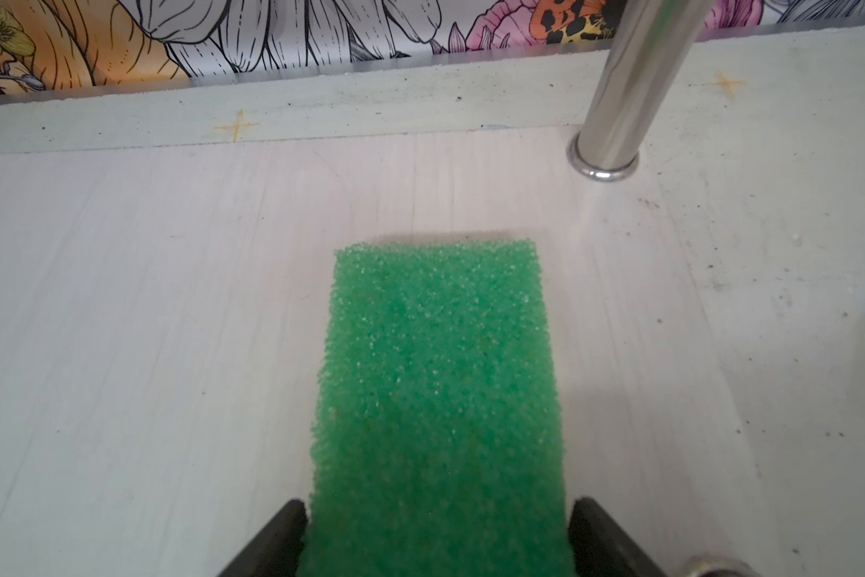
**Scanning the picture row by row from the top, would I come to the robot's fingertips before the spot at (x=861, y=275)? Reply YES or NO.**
NO

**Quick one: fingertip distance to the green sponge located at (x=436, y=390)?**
approx. 3.1 cm

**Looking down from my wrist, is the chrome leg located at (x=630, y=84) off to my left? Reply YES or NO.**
NO

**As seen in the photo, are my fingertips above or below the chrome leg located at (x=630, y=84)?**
below

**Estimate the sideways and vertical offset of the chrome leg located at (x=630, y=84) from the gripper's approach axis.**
7.0 cm right, 9.8 cm up

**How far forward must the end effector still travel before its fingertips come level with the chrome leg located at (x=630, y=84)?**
approx. 8.6 cm

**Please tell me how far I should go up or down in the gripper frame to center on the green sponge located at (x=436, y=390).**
2.6 cm up

